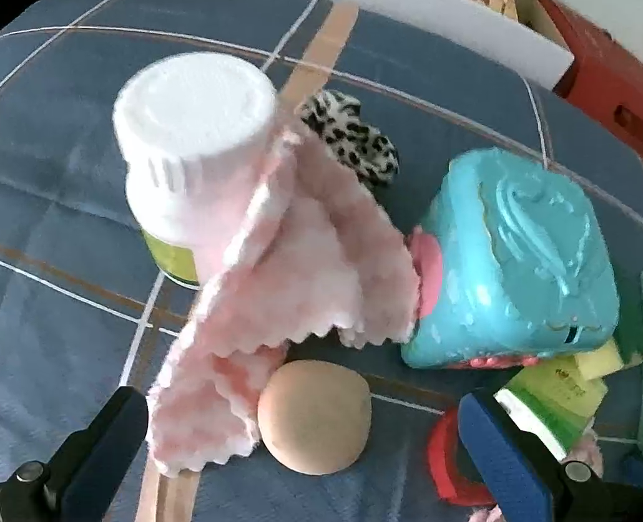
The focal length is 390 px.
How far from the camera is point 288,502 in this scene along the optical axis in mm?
141

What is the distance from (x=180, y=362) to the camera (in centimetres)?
12.4

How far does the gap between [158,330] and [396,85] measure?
243 mm

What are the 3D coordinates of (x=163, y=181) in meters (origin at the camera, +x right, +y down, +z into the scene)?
(-0.045, -0.023, 0.103)

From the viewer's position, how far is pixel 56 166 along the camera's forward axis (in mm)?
187

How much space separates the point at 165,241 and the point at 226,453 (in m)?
0.09

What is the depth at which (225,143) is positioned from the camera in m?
0.10

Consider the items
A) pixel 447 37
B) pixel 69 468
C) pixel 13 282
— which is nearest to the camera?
pixel 69 468

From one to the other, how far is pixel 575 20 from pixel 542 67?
0.24 meters

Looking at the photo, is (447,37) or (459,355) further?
(447,37)

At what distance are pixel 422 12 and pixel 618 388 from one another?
1.349ft

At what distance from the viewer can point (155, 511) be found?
0.13 m

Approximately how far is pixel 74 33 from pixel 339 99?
11.05 inches

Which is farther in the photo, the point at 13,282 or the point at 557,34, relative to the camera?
the point at 557,34

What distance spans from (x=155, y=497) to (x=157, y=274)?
4.17 inches

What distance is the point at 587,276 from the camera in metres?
0.12

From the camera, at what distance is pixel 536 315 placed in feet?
0.36

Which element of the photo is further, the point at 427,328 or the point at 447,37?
the point at 447,37

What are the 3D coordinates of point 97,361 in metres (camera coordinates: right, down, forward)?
(-0.103, 0.045, 0.151)

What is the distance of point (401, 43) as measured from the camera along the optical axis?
31.3cm

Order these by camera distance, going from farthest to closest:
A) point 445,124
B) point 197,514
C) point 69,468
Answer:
point 445,124
point 197,514
point 69,468

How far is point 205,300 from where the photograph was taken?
11.6 cm

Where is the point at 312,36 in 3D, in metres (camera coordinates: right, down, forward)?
(-0.005, -0.191, 0.287)
